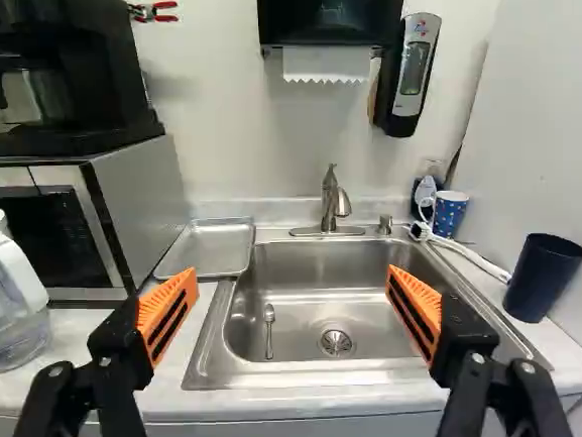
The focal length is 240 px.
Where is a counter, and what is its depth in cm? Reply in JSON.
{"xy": [260, 403], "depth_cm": 36.7}
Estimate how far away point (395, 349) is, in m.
0.663
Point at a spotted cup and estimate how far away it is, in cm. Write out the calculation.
Location: (449, 213)
Opposite edges: (447, 237), (453, 190)
Span in the image = sqrt((453 - 447)**2 + (237 - 190)**2) = 47 px
Real span ~ 14.9 cm
Depth = focal length * real span / span in the image = 240 * 14.9 / 47 = 76.1 cm
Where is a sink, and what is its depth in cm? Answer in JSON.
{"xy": [306, 376], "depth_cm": 39.8}
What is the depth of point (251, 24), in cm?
65.6
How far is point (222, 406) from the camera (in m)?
0.364
